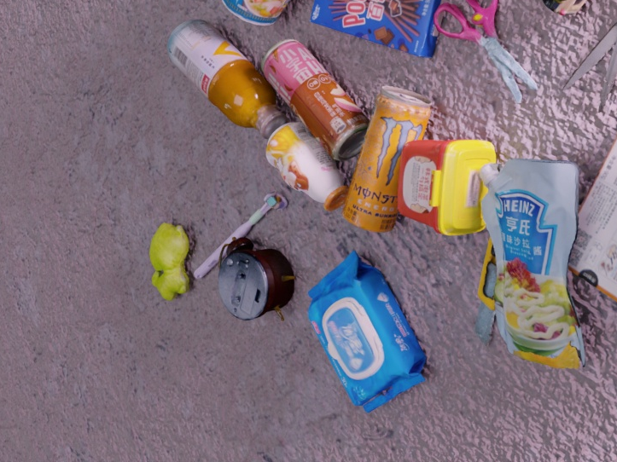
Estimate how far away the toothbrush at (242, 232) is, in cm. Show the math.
Opposite edges: (193, 274), (283, 196)
True span across the view ≈ 14.8 cm
Span in pixels = √((283 − 193)² + (274 − 196)²) = 119 px
Focal length ≈ 780 px
Depth = focal length × true span / span in pixels = 780 × 14.8 / 119 = 97.0 cm
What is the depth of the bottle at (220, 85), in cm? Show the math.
Opposite edges: (176, 26), (278, 128)
True span across the view ≈ 17.2 cm
Span in pixels = √((278 − 176)² + (128 − 26)²) = 144 px
Depth = focal length × true span / span in pixels = 780 × 17.2 / 144 = 93.2 cm
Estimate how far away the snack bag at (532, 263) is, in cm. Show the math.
Opposite edges: (526, 158), (532, 360)
True span across the view ≈ 18.4 cm
Span in pixels = √((532 − 526)² + (360 − 158)²) = 202 px
Depth = focal length × true span / span in pixels = 780 × 18.4 / 202 = 71.0 cm
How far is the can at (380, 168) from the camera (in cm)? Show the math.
Opposite edges: (408, 90), (364, 229)
True span across the view ≈ 15.2 cm
Span in pixels = √((408 − 364)² + (229 − 90)²) = 146 px
Depth = focal length × true span / span in pixels = 780 × 15.2 / 146 = 81.2 cm
